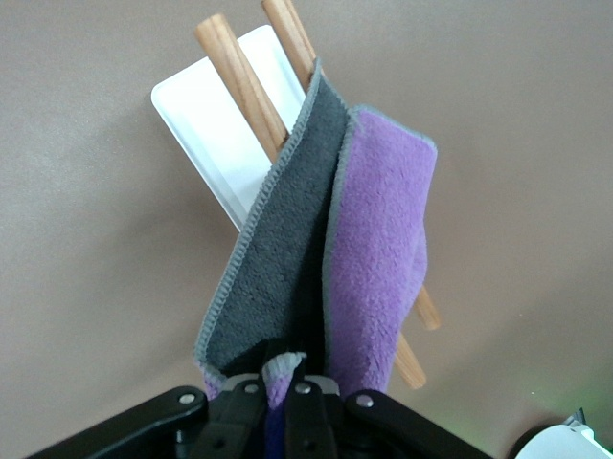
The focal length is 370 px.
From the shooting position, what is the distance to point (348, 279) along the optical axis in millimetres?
165

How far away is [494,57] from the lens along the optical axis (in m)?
0.356

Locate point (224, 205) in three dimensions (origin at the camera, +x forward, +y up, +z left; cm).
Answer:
(29.2, 2.2, 6.7)

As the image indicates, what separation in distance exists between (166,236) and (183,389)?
0.195m

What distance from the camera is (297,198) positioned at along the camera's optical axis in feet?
0.563

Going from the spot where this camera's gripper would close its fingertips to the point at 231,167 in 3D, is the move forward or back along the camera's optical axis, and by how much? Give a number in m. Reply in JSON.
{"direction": "forward", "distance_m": 0.120}

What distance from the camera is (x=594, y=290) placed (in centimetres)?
50.3

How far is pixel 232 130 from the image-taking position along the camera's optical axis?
0.279 metres

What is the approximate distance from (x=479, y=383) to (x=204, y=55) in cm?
47.6

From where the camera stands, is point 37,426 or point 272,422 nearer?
point 272,422

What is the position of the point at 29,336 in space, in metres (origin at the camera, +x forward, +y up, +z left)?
(0.273, -0.076, 0.208)

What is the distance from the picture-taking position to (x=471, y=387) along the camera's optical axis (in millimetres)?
463

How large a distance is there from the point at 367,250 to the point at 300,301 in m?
0.038

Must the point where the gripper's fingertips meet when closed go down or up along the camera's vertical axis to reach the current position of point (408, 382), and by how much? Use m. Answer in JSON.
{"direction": "down", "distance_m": 0.037}

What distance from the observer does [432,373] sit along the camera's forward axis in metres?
0.432

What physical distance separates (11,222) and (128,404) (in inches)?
6.78

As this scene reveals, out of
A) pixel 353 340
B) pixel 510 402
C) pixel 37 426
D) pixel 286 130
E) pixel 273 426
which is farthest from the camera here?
pixel 510 402

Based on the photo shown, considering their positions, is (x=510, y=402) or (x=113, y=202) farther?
(x=510, y=402)

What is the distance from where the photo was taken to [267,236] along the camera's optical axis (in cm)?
16.6

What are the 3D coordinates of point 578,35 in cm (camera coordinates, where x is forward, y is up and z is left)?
(38.5, 20.7, -28.0)

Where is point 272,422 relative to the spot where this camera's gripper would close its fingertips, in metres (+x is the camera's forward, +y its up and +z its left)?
(-0.047, 0.002, 0.001)

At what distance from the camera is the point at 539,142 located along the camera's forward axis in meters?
0.402

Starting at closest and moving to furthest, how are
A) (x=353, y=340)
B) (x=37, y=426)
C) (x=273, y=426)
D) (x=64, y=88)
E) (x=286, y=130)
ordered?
(x=273, y=426) < (x=353, y=340) < (x=286, y=130) < (x=64, y=88) < (x=37, y=426)

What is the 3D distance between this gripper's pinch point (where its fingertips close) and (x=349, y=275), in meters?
0.052

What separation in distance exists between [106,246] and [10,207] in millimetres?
64

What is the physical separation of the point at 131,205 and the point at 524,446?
60.9cm

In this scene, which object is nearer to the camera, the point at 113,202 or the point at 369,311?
the point at 369,311
